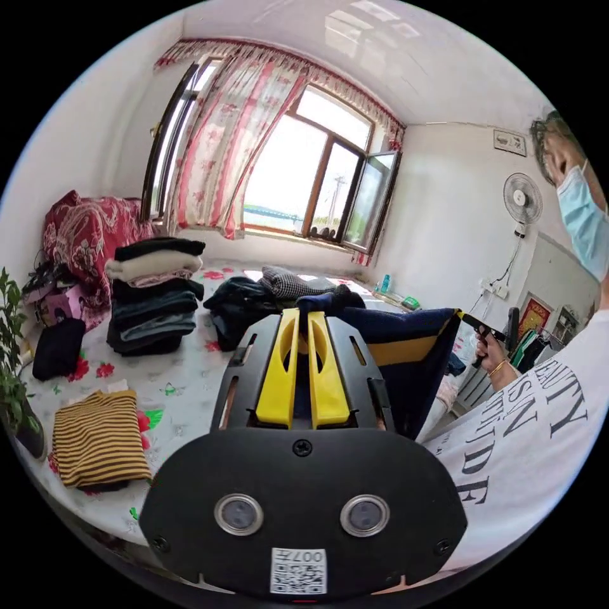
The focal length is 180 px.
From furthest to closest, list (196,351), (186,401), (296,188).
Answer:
(296,188) > (196,351) > (186,401)

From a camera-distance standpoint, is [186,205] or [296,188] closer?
[186,205]

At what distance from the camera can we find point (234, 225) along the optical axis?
67.71 inches

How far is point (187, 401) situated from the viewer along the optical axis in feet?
1.609

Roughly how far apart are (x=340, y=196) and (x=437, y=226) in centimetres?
148.7

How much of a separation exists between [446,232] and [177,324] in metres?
2.710

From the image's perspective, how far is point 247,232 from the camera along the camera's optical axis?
184.5 cm

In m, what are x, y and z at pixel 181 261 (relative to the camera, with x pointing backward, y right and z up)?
(-0.640, -0.535, 0.205)

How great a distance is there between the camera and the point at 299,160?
74.48 inches

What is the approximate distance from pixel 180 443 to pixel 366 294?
7.191 ft

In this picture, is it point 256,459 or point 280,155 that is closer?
point 256,459

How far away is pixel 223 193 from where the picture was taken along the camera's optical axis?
1575 mm

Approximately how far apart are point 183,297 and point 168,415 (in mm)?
466

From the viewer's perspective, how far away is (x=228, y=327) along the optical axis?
2.595 feet

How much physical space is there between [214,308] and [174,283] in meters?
0.333

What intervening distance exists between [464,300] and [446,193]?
1370 millimetres

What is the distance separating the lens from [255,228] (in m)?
2.072

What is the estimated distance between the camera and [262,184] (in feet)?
6.112

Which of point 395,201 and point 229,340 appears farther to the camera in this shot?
point 395,201

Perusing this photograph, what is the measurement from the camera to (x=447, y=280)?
5.861 ft

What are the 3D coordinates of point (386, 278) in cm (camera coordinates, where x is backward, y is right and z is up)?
(-240.1, 115.5, 45.3)

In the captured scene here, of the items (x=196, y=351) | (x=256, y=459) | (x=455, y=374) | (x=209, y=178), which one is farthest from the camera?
(x=209, y=178)

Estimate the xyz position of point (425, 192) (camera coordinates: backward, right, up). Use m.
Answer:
(-1.767, 1.604, 1.569)
